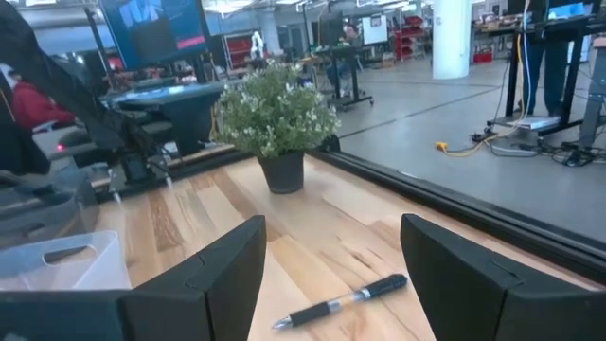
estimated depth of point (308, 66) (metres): 4.5
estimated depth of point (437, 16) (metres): 4.7
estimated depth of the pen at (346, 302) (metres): 0.3
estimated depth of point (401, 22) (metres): 4.9
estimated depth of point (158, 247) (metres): 0.5
